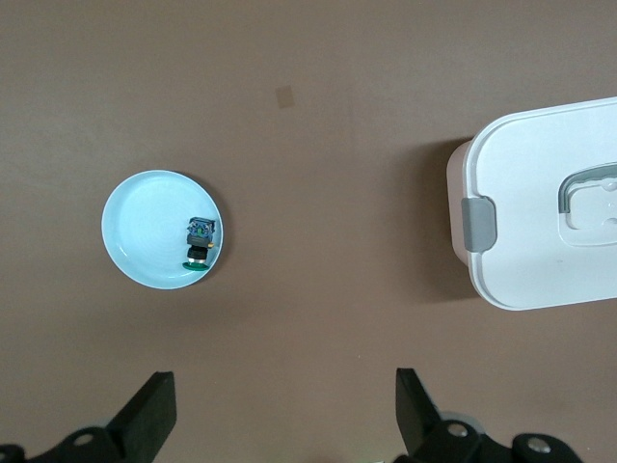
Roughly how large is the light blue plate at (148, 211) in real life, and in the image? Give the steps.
True size ≈ 18.4 cm
Edges: (102, 230), (222, 230)
Size in pixels = 222 − 102 = 120 px
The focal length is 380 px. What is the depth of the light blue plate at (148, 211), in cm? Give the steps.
Depth = focal length × true size ÷ size in pixels = 380 × 18.4 ÷ 120 = 58.3 cm
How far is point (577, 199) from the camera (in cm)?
42.6
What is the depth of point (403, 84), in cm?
55.2
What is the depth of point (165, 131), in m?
0.562
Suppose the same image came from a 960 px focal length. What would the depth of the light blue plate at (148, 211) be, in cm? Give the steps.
Depth = focal length × true size ÷ size in pixels = 960 × 18.4 ÷ 120 = 147.2 cm
